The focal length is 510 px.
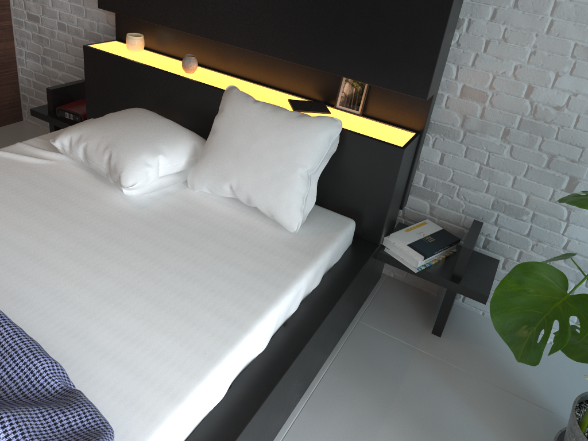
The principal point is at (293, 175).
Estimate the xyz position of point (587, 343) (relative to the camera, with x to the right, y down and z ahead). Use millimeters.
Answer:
(920, 528, 1589)

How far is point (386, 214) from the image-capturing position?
2004 mm

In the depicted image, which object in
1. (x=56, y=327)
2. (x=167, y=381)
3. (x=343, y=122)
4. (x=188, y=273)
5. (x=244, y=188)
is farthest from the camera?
(x=343, y=122)

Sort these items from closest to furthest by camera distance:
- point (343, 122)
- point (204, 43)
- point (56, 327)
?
point (56, 327) < point (343, 122) < point (204, 43)

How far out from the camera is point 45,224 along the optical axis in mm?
1713

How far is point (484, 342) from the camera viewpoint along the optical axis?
2.14 meters

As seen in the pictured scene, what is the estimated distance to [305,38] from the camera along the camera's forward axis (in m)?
2.03

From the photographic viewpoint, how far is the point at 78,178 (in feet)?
6.60

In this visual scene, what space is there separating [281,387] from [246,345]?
0.18 metres

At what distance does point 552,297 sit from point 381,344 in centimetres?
99

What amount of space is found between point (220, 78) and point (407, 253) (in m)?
1.13

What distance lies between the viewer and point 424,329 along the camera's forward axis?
2155 millimetres

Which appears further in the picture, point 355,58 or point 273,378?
point 355,58

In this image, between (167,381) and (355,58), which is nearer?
(167,381)

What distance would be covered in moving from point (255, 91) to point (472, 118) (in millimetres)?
916

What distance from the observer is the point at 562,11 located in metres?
1.75

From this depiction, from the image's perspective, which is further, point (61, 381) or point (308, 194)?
point (308, 194)

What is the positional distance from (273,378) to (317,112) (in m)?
1.07

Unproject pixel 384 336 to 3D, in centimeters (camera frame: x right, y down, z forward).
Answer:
(37, 66, 209)

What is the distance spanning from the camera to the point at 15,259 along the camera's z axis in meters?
1.54

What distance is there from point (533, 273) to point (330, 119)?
93 cm

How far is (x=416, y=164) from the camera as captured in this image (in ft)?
7.06

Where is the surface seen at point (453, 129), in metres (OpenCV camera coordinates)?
(0.65, -0.19, 2.06)
